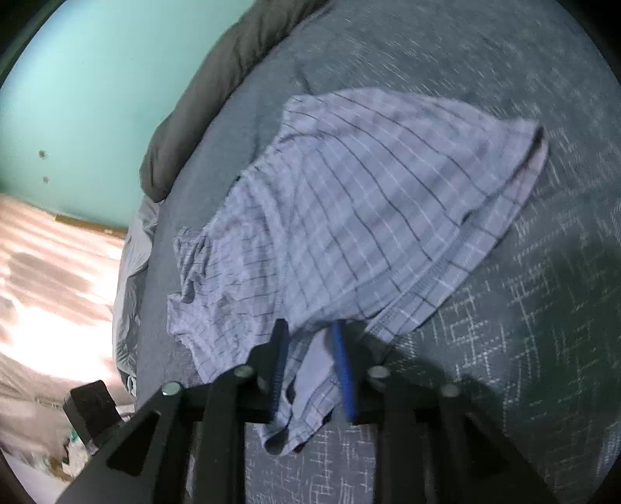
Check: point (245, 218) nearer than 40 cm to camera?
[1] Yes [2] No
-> [1]
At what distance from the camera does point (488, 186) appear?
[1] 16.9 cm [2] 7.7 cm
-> [2]
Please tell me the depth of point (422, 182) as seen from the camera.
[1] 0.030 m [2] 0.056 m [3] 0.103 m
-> [3]
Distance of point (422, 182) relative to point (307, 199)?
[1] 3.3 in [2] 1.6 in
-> [1]
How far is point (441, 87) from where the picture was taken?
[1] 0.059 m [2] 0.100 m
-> [2]
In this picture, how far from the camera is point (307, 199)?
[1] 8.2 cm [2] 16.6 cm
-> [2]
